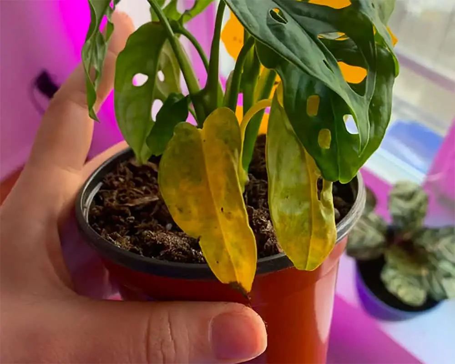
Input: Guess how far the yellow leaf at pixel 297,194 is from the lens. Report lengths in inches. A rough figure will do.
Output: The camera depth at the yellow leaf at pixel 297,194 is 11 inches.
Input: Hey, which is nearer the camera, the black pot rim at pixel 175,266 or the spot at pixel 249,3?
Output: Between the spot at pixel 249,3 and the black pot rim at pixel 175,266, the nearer to the camera turns out to be the spot at pixel 249,3.
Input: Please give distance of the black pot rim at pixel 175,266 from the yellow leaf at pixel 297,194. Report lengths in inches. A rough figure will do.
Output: The distance separating the black pot rim at pixel 175,266 and the yellow leaf at pixel 297,194 is roughly 2 inches.
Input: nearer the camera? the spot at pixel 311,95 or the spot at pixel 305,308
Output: Of the spot at pixel 311,95 and the spot at pixel 305,308, the camera is closer to the spot at pixel 311,95.
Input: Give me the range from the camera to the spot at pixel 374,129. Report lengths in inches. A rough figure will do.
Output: The range from the camera to the spot at pixel 374,129 is 10 inches.
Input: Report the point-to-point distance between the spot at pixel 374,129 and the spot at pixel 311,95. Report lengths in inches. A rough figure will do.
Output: distance from the spot at pixel 374,129 to the spot at pixel 311,95 is roughly 1 inch
